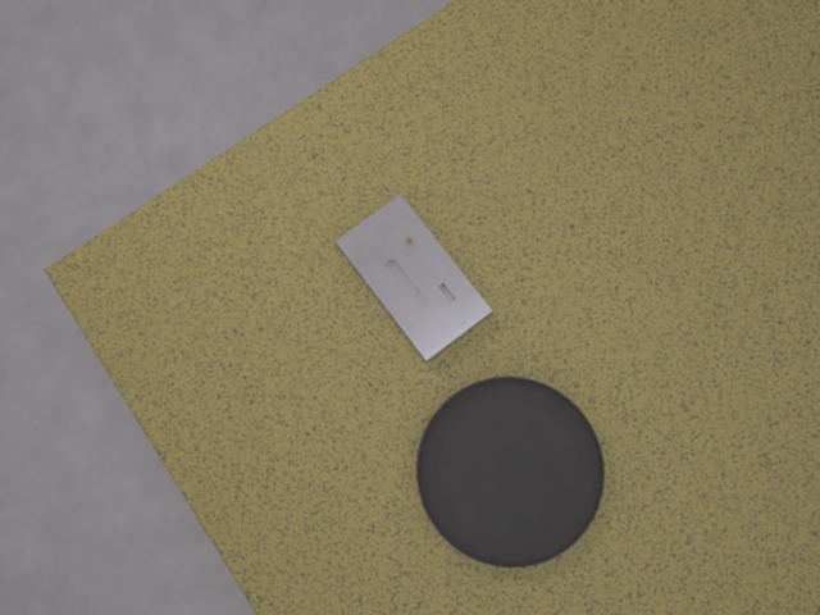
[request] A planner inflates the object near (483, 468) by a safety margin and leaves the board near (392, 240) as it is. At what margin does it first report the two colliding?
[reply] around 3.5 centimeters
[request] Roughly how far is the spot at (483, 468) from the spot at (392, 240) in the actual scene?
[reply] around 20.6 centimeters
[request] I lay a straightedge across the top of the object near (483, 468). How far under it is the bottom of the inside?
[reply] around 0.8 centimeters
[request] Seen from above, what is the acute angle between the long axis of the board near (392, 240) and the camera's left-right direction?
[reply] around 53 degrees
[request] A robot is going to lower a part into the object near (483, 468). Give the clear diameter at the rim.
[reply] around 14.9 centimeters
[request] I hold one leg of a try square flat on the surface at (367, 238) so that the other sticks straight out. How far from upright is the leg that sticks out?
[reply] around 0 degrees
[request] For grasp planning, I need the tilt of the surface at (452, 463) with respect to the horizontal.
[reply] around 0 degrees
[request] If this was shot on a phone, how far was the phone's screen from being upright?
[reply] around 80 degrees
